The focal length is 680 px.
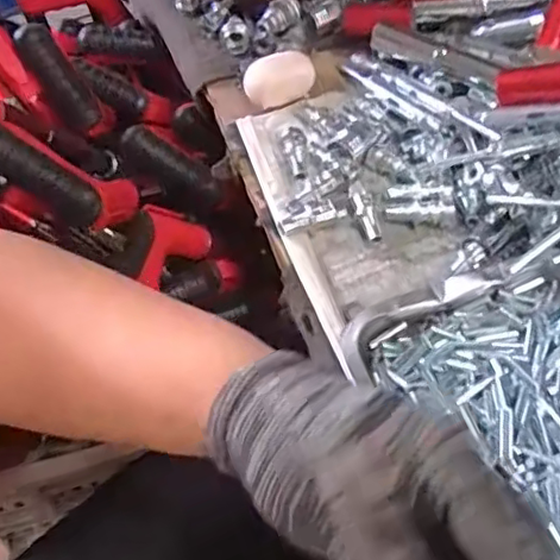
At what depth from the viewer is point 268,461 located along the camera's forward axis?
9.93 inches

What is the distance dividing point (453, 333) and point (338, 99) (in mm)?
252

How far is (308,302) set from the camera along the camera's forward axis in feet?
1.580

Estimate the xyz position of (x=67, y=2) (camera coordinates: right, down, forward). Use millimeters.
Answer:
(-274, -358, 872)

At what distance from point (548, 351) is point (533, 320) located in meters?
0.025

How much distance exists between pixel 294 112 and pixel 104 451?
0.382 m

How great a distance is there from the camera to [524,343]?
0.425 m

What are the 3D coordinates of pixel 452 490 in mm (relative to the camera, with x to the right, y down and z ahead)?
(60, 73, 236)

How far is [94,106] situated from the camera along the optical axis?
0.679m

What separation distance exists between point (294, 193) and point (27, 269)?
23.3cm

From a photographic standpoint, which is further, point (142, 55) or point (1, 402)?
point (142, 55)

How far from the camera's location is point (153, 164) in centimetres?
65.3

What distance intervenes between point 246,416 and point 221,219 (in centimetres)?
41.7

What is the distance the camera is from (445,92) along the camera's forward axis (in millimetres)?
569

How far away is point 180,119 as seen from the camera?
2.233 ft

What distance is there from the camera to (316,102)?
1.940ft

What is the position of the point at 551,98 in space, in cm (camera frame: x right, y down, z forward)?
(20.5, -13.7, 49.1)

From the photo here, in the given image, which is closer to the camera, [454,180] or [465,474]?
[465,474]

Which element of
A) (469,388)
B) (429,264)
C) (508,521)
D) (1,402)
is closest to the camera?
(508,521)

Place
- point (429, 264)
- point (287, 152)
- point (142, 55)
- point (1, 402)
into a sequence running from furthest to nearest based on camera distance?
1. point (142, 55)
2. point (287, 152)
3. point (429, 264)
4. point (1, 402)

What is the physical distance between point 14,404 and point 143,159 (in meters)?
0.345

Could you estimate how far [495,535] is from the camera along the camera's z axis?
0.228 m

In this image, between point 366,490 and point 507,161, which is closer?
point 366,490
